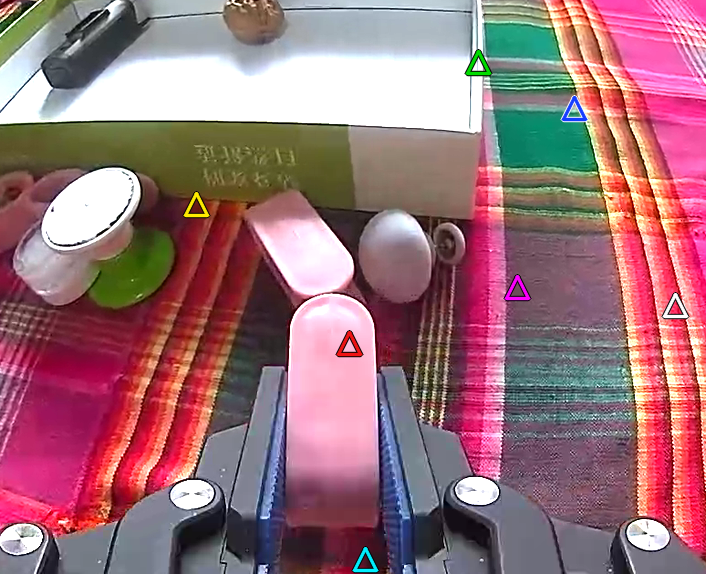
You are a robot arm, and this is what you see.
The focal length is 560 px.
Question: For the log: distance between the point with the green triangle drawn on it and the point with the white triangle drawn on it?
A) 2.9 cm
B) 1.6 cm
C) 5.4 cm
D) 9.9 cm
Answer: D

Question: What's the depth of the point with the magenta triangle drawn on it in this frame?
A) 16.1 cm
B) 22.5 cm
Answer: A

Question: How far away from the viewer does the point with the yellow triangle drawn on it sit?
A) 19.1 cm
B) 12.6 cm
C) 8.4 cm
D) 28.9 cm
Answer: A

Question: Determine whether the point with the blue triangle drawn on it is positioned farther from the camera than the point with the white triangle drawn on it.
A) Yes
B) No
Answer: A

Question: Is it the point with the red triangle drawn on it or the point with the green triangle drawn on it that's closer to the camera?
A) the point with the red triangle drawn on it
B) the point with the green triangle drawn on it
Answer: A

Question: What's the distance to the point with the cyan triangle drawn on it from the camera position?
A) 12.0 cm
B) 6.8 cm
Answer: A

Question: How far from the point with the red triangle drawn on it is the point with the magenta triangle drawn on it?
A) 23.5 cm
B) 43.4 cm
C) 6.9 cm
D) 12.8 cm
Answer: C

